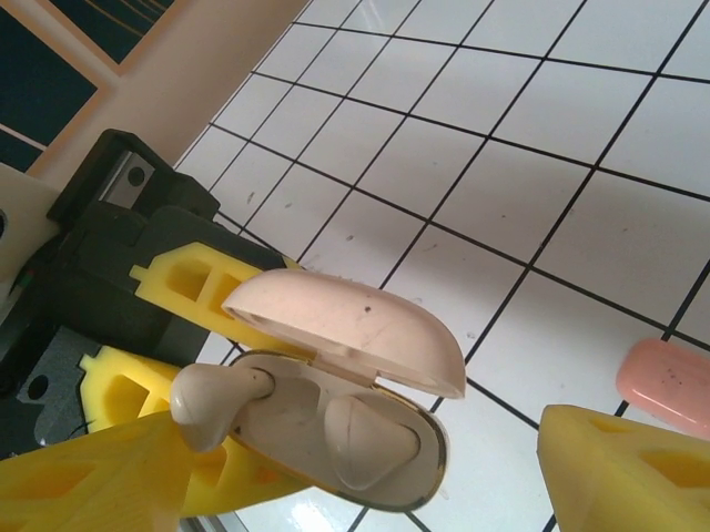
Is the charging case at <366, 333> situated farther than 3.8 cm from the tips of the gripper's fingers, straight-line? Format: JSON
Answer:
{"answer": false}
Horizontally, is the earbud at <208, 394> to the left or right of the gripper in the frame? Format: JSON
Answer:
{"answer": "left"}
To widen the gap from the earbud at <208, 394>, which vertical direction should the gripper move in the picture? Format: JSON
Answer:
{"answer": "down"}
